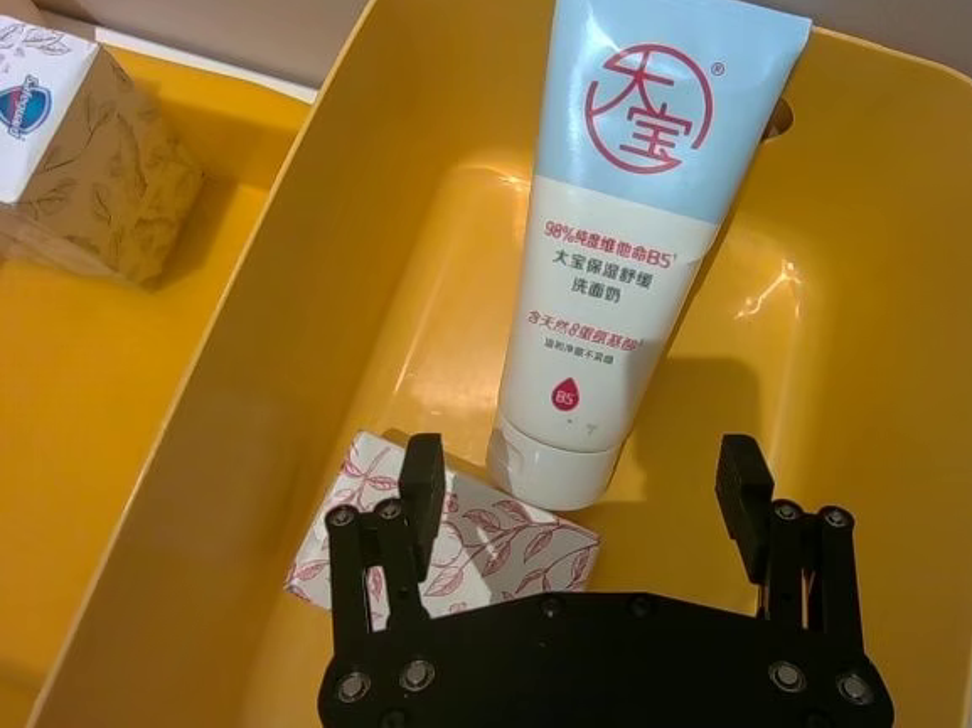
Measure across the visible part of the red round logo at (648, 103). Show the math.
Actual span ≈ 3.5 cm
Opposite edges: (648, 44), (648, 172)
Span in pixels = 172 − 44 = 128 px
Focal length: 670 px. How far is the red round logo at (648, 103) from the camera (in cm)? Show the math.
Depth = focal length × actual span / span in pixels = 670 × 3.5 / 128 = 18.3 cm
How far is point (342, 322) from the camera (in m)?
0.250
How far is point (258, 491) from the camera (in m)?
0.223
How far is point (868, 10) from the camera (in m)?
0.188
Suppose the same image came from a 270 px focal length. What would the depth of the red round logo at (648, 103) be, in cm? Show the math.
Depth = focal length × actual span / span in pixels = 270 × 3.5 / 128 = 7.4 cm
